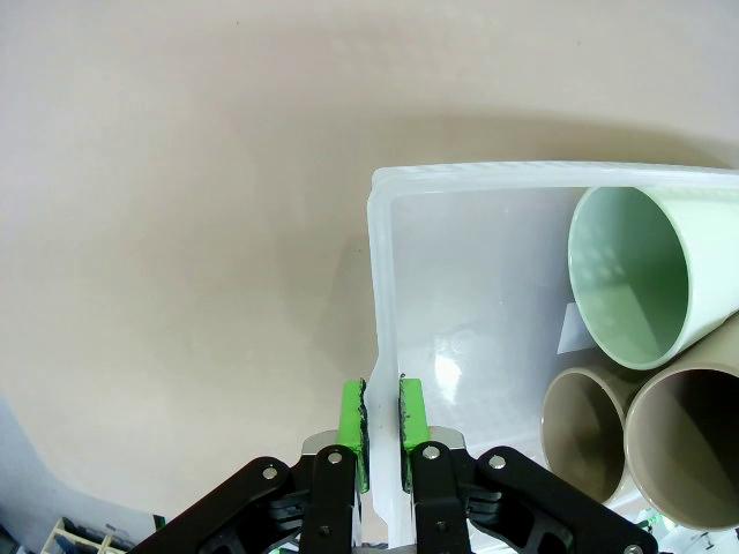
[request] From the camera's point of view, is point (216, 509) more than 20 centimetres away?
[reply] no
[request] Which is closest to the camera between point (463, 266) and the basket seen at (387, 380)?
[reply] the basket seen at (387, 380)
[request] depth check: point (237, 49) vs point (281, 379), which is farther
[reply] point (281, 379)
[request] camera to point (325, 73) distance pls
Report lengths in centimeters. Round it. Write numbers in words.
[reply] twenty centimetres
